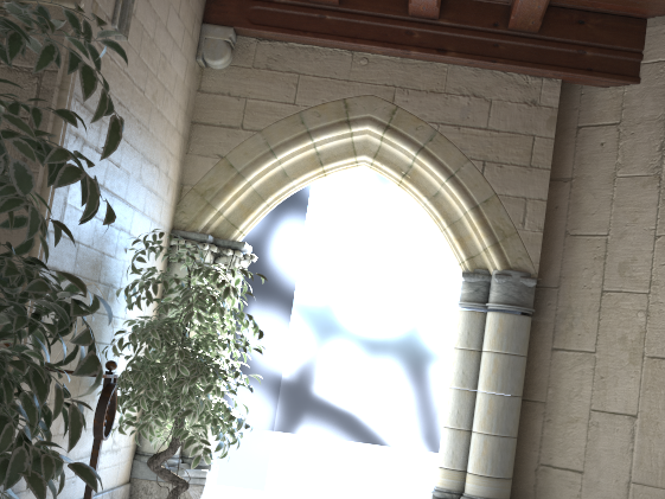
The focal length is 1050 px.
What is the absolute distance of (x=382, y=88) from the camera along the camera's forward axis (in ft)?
20.3

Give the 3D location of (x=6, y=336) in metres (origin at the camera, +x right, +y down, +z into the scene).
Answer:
(-0.55, 0.15, 1.86)

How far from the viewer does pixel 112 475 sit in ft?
18.4

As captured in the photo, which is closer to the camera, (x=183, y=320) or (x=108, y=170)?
(x=108, y=170)

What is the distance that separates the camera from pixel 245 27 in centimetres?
615

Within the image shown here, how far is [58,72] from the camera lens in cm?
419

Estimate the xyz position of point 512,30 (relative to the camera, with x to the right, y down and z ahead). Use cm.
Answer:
(105, -128, 604)

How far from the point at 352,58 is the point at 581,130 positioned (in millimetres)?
1437

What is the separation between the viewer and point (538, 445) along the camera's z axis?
237 inches

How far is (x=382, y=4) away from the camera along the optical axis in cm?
611

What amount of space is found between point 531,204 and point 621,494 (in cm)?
171

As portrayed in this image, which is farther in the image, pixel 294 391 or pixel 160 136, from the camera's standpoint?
pixel 294 391

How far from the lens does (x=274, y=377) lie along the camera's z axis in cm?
789

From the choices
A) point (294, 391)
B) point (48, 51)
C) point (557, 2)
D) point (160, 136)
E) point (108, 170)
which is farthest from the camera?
point (294, 391)

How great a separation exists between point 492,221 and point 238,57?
178 cm

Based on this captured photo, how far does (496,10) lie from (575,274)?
1.62m

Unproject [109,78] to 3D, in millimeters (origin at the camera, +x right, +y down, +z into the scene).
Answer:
(-956, -738, 4647)

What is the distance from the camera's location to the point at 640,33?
5989 mm

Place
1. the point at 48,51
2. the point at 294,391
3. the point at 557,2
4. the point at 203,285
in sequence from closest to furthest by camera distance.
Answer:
the point at 48,51
the point at 203,285
the point at 557,2
the point at 294,391

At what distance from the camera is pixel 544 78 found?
6135 millimetres

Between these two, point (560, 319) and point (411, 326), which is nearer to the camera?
point (560, 319)

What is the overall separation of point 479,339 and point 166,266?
6.09 feet

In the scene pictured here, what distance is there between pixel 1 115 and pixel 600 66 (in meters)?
4.90
